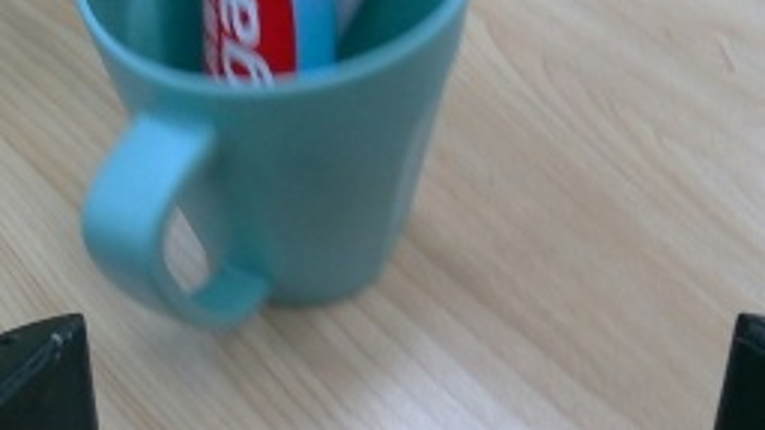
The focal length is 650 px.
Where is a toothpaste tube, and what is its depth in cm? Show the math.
Location: (270, 7)
Opposite edges: (204, 13), (336, 13)
Apparent size = 336 - 204 = 132 px
Real size ≈ 3.0 cm
Depth = focal length * real size / apparent size = 650 * 3.0 / 132 = 14.8 cm
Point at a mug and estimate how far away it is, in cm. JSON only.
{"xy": [282, 162], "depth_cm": 14.0}
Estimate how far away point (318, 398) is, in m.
0.197
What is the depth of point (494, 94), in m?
0.254
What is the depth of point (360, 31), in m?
0.172
